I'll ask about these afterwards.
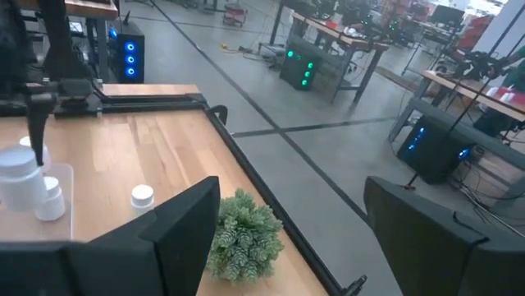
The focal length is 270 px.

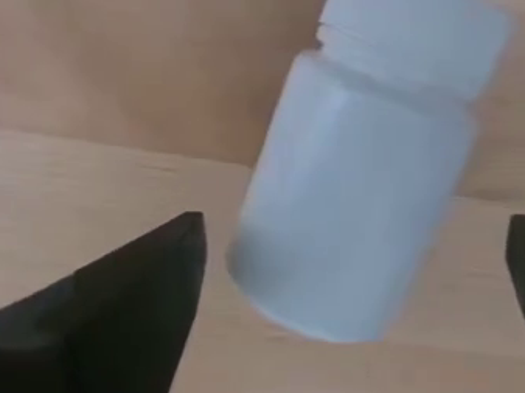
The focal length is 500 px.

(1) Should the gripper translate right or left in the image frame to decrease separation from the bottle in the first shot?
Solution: left
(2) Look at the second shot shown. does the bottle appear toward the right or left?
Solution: right
